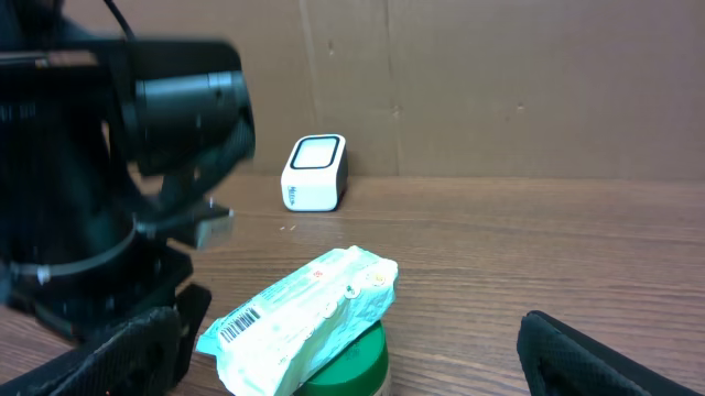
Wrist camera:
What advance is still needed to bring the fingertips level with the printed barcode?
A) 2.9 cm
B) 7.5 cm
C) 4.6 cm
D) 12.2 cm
B
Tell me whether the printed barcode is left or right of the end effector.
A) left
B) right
A
